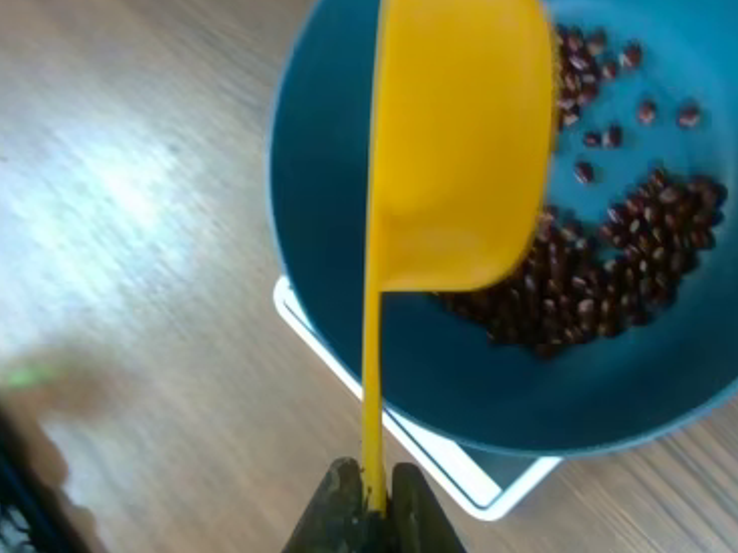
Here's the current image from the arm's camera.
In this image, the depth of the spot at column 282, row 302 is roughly 0.337 m.
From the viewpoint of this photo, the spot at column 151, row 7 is 0.385 m away.
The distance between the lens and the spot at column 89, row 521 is 0.455 m.
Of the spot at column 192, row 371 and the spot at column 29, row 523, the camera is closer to the spot at column 192, row 371.
